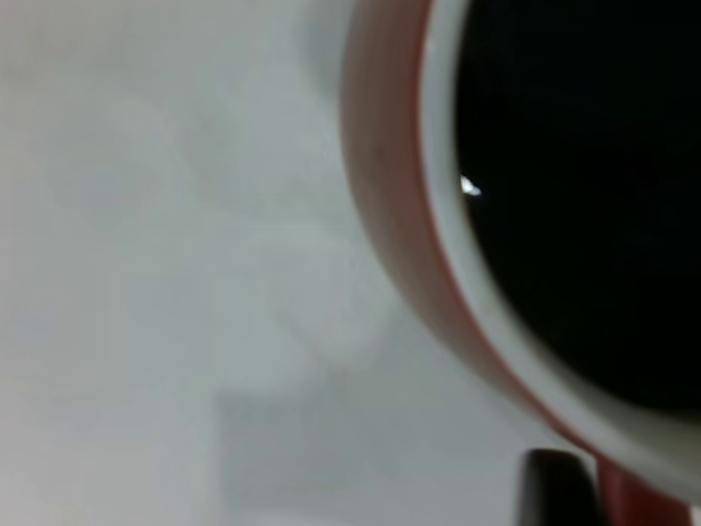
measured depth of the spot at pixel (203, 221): 20 cm
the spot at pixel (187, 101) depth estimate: 20 cm
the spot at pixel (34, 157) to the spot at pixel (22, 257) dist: 2 cm
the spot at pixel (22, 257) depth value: 20 cm
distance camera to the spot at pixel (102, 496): 21 cm
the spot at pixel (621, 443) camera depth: 12 cm
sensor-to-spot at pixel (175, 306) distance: 21 cm
